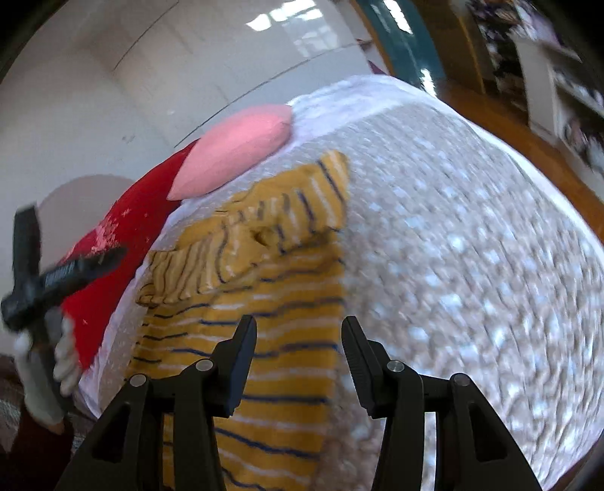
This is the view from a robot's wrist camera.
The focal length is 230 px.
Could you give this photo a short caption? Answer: A gripper reaches toward a striped garment laid out on a bed.
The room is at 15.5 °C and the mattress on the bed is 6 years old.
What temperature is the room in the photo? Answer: The room is at 15.5 °C.
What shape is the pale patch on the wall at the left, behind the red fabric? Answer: Rounded, like an arch
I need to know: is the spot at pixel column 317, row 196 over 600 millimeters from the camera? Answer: No
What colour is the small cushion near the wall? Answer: Pink
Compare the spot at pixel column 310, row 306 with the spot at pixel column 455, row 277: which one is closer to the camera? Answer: The spot at pixel column 455, row 277
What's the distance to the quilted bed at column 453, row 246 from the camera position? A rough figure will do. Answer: 176 millimeters
